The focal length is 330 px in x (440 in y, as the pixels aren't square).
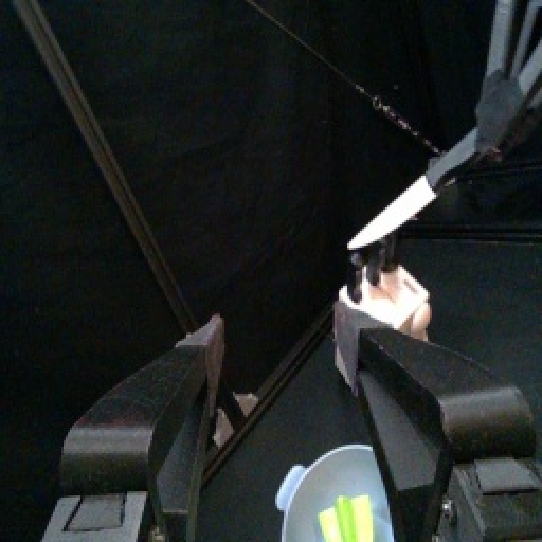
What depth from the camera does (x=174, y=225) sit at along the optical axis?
45.7 cm

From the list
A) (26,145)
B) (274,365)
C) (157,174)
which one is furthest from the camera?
(274,365)

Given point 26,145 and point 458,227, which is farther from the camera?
point 458,227

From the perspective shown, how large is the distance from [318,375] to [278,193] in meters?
0.232

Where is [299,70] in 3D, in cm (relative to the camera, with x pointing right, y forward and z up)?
(4.6, 55.3, 25.4)

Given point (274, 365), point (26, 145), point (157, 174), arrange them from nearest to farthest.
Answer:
1. point (26, 145)
2. point (157, 174)
3. point (274, 365)

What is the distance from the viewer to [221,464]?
0.502m

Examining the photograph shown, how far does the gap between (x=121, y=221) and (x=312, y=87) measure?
0.357 m

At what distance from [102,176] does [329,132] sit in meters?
0.381

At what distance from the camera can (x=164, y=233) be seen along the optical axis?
45.0 cm

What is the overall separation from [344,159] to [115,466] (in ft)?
1.994

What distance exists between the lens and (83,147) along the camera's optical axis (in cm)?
38.4

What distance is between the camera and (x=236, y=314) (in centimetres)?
51.8

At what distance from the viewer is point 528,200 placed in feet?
1.918

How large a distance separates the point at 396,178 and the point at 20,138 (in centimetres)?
65.0

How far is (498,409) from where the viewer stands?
0.073m

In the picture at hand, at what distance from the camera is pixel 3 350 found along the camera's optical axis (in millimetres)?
358

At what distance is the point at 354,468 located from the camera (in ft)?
1.138

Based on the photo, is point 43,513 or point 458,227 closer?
point 43,513

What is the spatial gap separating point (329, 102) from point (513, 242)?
0.352 meters

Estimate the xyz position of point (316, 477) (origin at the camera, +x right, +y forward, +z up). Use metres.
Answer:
(0.047, 0.346, -0.160)

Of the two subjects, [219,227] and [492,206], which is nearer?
[219,227]

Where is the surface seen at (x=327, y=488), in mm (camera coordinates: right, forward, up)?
(58, 350, -171)
